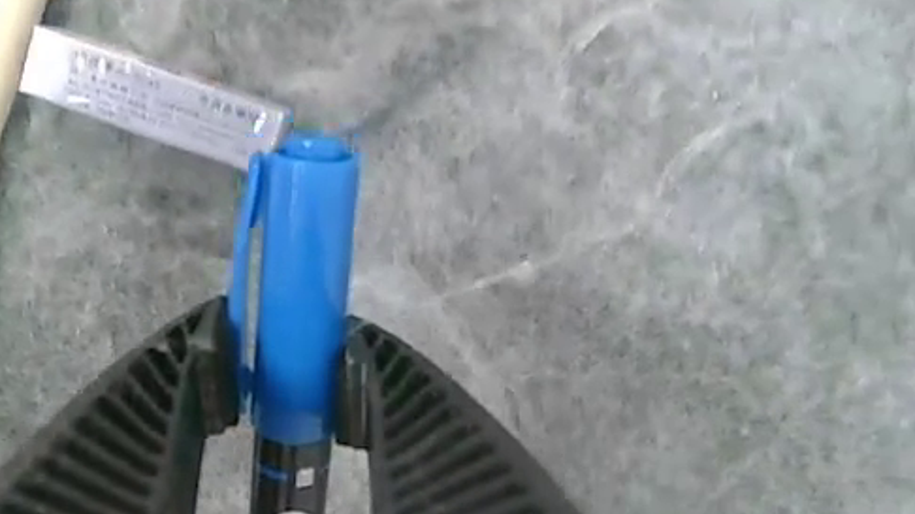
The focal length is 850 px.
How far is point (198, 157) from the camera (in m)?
0.21
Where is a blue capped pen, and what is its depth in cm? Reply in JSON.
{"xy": [296, 275], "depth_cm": 11.8}
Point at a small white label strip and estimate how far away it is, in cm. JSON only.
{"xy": [151, 96], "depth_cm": 20.0}
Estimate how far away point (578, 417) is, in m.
0.21
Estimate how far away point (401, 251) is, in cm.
21.1
